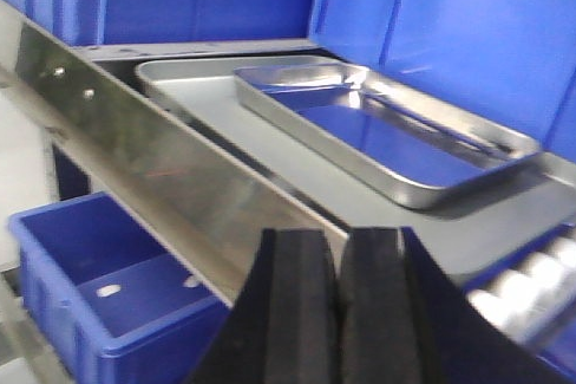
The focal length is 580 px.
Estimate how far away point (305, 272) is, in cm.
10.2
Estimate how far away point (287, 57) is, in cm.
64.9
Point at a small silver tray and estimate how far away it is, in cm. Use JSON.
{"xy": [416, 147], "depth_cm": 51.4}
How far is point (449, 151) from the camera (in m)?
0.514
